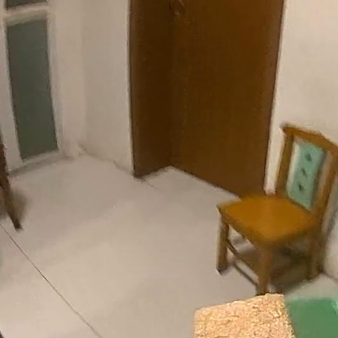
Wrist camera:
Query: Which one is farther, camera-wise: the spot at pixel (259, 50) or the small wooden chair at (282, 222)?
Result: spot at pixel (259, 50)
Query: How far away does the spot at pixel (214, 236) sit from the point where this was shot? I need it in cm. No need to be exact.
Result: 154
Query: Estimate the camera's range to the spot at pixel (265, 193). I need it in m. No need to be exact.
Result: 1.35
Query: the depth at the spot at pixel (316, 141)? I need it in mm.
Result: 1122
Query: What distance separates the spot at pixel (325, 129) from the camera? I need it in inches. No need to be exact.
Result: 45
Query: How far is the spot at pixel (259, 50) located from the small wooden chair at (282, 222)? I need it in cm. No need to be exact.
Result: 73
